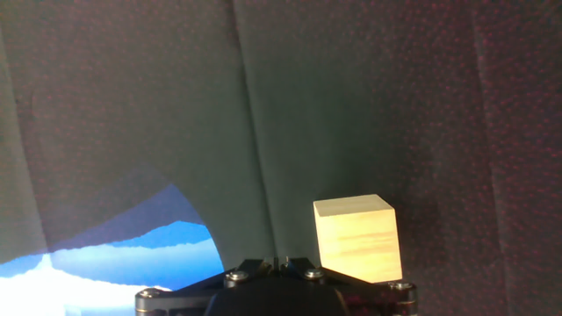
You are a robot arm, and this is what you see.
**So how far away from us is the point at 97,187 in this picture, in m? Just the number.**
0.370

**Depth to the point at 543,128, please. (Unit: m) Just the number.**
0.367

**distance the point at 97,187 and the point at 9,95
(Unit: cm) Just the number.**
11.5

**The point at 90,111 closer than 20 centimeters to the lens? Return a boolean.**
false

